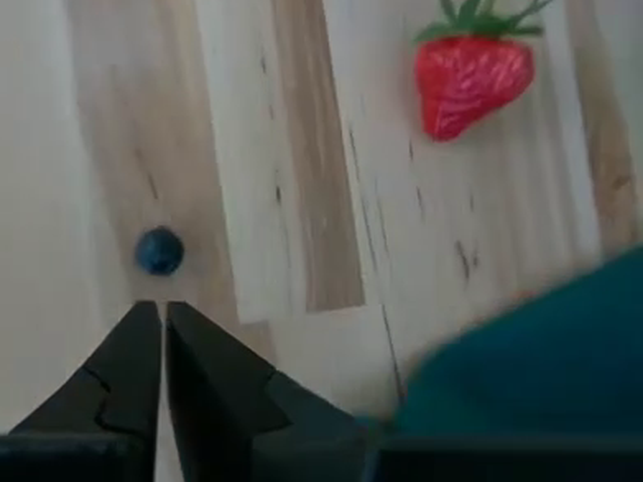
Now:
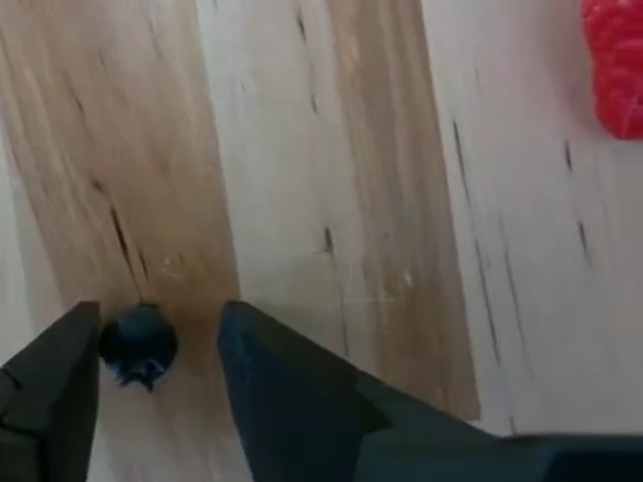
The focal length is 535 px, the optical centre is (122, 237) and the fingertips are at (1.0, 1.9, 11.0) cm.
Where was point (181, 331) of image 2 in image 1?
[186, 244]
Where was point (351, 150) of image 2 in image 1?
[291, 136]
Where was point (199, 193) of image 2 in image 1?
[201, 161]
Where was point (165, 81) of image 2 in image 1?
[181, 94]
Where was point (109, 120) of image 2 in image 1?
[147, 114]
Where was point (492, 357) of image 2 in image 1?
[372, 270]
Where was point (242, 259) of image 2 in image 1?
[227, 203]
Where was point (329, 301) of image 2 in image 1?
[279, 233]
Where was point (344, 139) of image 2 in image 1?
[287, 129]
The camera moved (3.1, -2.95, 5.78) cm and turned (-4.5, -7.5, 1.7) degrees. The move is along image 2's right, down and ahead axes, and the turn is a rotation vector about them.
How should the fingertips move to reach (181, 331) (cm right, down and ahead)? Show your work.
Same point in image 1: (186, 244)
Lens distortion: small
Corrected for the turn = (186, 244) rotated by (4.5, 7.5, -1.7) degrees = (258, 199)
Shift in y = 199 - 331 = -132 px
Pixels from centre = 199 - 237 = -38 px
Depth = (focal length * move down - pixels from centre * move ahead) / shift = (535 * (-2.95) - (-38) * 5.78) / (-132) = (-1578.25 - (-219.64)) / (-132) = -1358.61 / (-132) = 10.3 cm
Right of the camera = (x - centre x) * depth / focal length = (181 - 122) * 10.3 / 535 = 1.1 cm
Down from the camera = (y - centre y) * depth / focal length = (331 - 237) * 10.3 / 535 = 1.8 cm
From the fingertips = (right, down, depth) - fingertips = (1.1, 1.8, 10.3) - (1.0, 1.9, 11.0) = (0.1, -0.1, -0.7) cm
Between the fingers? yes
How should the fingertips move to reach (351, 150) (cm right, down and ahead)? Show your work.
Same point in image 1: (291, 136)
Lens distortion: small
Corrected for the turn = (291, 136) rotated by (4.5, 7.5, -1.7) degrees = (372, 79)
Shift in y = 79 - 150 = -71 px
Pixels from centre = 79 - 237 = -158 px
Depth = (focal length * move down - pixels from centre * move ahead) / shift = (535 * (-2.95) - (-158) * 5.78) / (-71) = (-1578.25 - (-913.24)) / (-71) = -665.01 / (-71) = 9.4 cm
Right of the camera = (x - centre x) * depth / focal length = (351 - 122) * 9.4 / 535 = 4.0 cm
Down from the camera = (y - centre y) * depth / focal length = (150 - 237) * 9.4 / 535 = -1.5 cm
From the fingertips = (right, down, depth) - fingertips = (4.0, -1.5, 9.4) - (1.0, 1.9, 11.0) = (3.0, -3.4, -1.6) cm
Between the fingers? no
